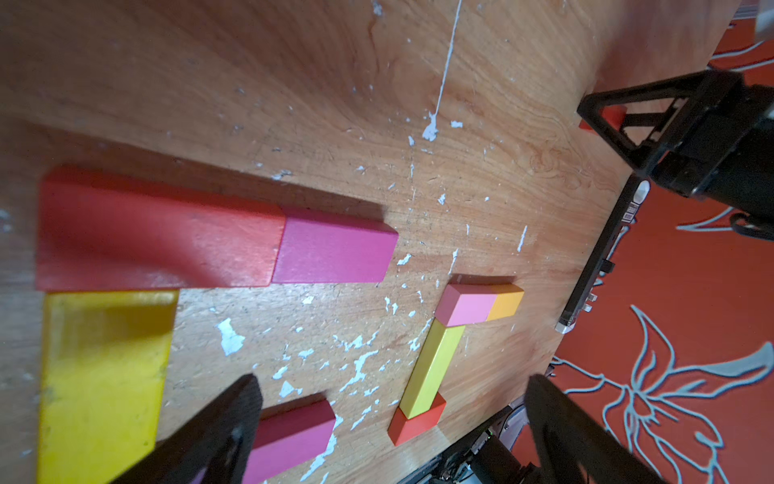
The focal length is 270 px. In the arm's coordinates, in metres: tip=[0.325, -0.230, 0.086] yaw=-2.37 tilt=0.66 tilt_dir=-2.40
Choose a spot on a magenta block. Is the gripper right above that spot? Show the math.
Magenta block: at (331, 247)
Going straight down, the gripper lands at: (313, 287)
Gap right in the image ≈ 0.006 m
Gap up in the image ≈ 0.028 m
Image right, in the arm's axes = (cos(yaw), sin(yaw)) = (cos(-2.37), sin(-2.37)) = (-0.717, -0.697)
Image up, in the arm's axes = (-sin(yaw), cos(yaw)) = (0.697, -0.717)
Move = gap right × image right + gap up × image up = 0.006 × (-0.717, -0.697) + 0.028 × (0.697, -0.717) = (0.015, -0.024) m
Goal = tip + move = (0.325, -0.230) + (0.015, -0.024) = (0.340, -0.254) m
Distance to move = √(0.015² + (-0.024)²) = 0.028 m
Lined up (within 0.02 m)? 0.028 ≥ 0.02, so no
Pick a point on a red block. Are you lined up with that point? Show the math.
Red block: at (127, 234)
Going straight down, the gripper lands at: (313, 287)
Gap right in the image ≈ -0.055 m
Gap up in the image ≈ 0.052 m
Image right, in the arm's axes = (cos(yaw), sin(yaw)) = (cos(-2.37), sin(-2.37)) = (-0.717, -0.697)
Image up, in the arm's axes = (-sin(yaw), cos(yaw)) = (0.697, -0.717)
Move = gap right × image right + gap up × image up = -0.055 × (-0.717, -0.697) + 0.052 × (0.697, -0.717) = (0.076, 0.001) m
Goal = tip + move = (0.325, -0.230) + (0.076, 0.001) = (0.401, -0.229) m
Distance to move = √(0.076² + 0.001²) = 0.076 m
Lined up (within 0.02 m)? 0.076 ≥ 0.02, so no
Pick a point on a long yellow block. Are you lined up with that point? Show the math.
Long yellow block: at (442, 341)
Going straight down, the gripper lands at: (313, 287)
Gap right in the image ≈ 0.092 m
Gap up in the image ≈ -0.086 m
Image right, in the arm's axes = (cos(yaw), sin(yaw)) = (cos(-2.37), sin(-2.37)) = (-0.717, -0.697)
Image up, in the arm's axes = (-sin(yaw), cos(yaw)) = (0.697, -0.717)
Move = gap right × image right + gap up × image up = 0.092 × (-0.717, -0.697) + (-0.086) × (0.697, -0.717) = (-0.126, -0.002) m
Goal = tip + move = (0.325, -0.230) + (-0.126, -0.002) = (0.199, -0.232) m
Distance to move = √((-0.126)² + (-0.002)²) = 0.126 m
Lined up (within 0.02 m)? 0.126 ≥ 0.02, so no
